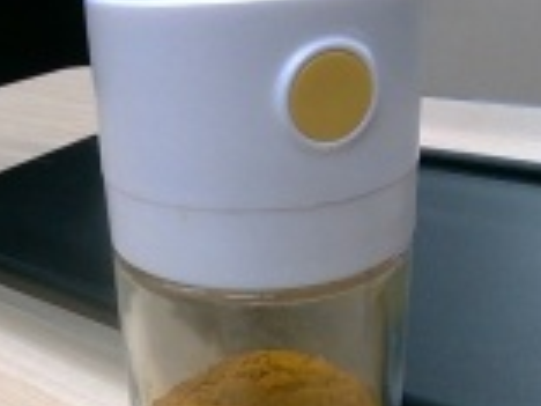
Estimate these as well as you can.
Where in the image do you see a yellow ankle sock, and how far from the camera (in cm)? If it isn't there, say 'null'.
null
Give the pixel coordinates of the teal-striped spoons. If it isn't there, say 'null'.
null
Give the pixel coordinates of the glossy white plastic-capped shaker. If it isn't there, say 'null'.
column 251, row 265
